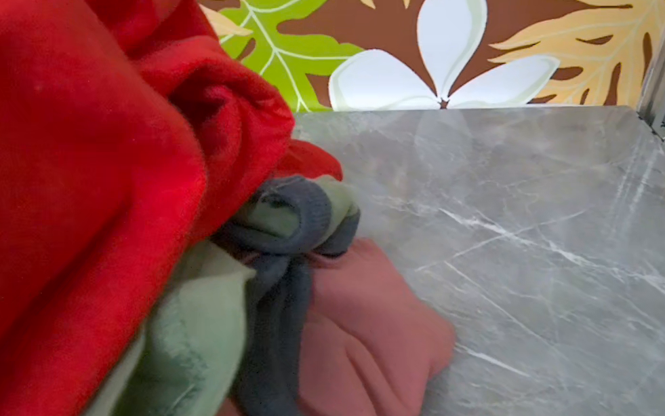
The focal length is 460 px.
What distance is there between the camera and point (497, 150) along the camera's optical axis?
1.235 ft

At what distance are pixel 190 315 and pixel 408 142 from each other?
313 millimetres

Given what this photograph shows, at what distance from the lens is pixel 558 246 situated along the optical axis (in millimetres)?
279

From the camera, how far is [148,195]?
117 millimetres

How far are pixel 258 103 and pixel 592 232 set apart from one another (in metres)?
0.235

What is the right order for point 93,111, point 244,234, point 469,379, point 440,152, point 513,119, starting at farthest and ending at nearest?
point 513,119
point 440,152
point 469,379
point 244,234
point 93,111

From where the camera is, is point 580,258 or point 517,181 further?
point 517,181

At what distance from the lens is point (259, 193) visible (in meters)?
0.173

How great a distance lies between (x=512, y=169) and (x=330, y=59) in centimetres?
21.1

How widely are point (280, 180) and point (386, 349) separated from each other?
0.251 feet

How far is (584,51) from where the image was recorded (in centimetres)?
44.0

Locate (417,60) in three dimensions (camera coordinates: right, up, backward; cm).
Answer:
(8.7, 13.3, -46.1)

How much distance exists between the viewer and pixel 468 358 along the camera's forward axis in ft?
0.722

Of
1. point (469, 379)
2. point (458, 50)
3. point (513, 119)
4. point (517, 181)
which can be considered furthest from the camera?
point (458, 50)

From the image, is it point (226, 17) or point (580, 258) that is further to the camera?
point (226, 17)

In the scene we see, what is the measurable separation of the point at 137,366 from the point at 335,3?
0.394m

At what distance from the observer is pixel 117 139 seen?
0.108 m

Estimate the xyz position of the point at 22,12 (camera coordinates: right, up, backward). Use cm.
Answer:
(-5.3, 3.1, -9.4)

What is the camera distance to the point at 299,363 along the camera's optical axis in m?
0.167

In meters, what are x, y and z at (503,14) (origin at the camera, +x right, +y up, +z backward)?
(0.162, 0.167, -0.431)

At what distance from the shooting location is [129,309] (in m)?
0.103

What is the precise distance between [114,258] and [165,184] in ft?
0.067

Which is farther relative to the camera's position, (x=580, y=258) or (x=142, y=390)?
(x=580, y=258)
